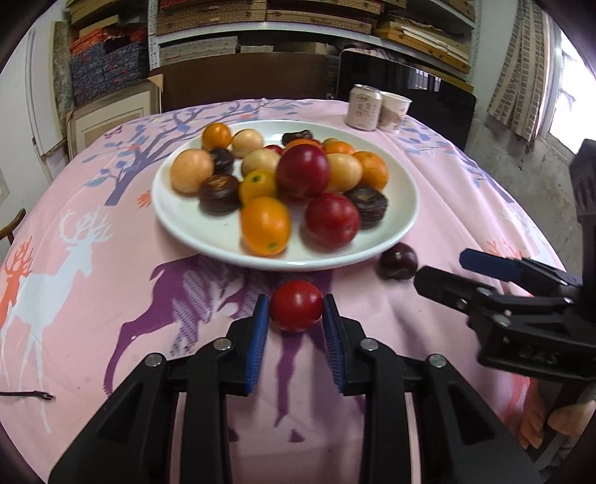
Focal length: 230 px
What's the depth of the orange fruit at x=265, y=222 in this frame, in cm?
14.2 centimetres
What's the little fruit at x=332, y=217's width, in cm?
3.5 centimetres
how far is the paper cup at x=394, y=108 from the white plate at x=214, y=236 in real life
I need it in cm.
42.9 centimetres
